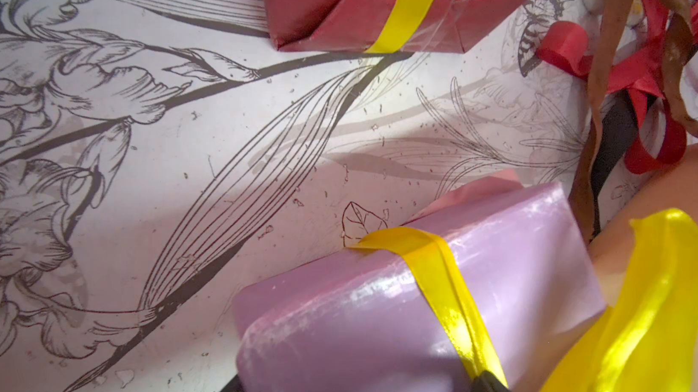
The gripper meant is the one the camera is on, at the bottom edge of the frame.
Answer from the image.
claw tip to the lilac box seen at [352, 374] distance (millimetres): 19
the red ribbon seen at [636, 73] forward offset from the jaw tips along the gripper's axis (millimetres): 193
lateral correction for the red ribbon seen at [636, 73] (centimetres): 22 right
